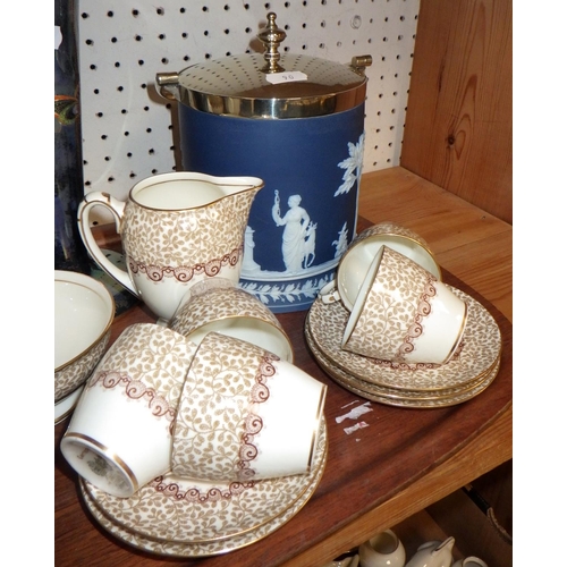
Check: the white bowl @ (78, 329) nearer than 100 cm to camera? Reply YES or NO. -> YES
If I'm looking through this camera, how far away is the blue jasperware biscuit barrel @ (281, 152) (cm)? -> 57.4 cm
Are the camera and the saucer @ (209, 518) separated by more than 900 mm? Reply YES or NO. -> NO
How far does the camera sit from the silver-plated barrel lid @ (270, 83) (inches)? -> 22.8 in
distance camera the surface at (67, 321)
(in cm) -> 57.9 cm
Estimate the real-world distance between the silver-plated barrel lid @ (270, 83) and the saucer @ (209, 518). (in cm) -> 28.2 cm
